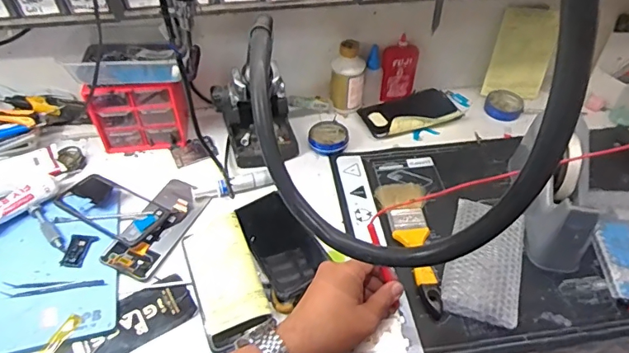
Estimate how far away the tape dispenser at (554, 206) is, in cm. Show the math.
Edges: (542, 113), (563, 272)
Actual size ≈ 20.9 cm
Size in pixels = √((563 − 542)² + (272 − 113)²) = 160 px
Focal length ≈ 470 px
Distance from the camera = focal length × actual size ÷ size in pixels = 470 × 20.9 ÷ 160 = 61.4 cm
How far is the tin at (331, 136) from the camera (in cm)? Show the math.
Edges: (307, 138), (349, 138)
Actual size ≈ 6.5 cm
Size in pixels = 349 − 307 = 42 px
Distance from the camera = focal length × actual size ÷ size in pixels = 470 × 6.5 ÷ 42 = 72.7 cm
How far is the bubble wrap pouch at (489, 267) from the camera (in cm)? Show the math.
Edges: (482, 203), (482, 322)
Actual size ≈ 14.6 cm
Size in pixels = 322 − 203 = 119 px
Distance from the camera = focal length × actual size ÷ size in pixels = 470 × 14.6 ÷ 119 = 57.7 cm
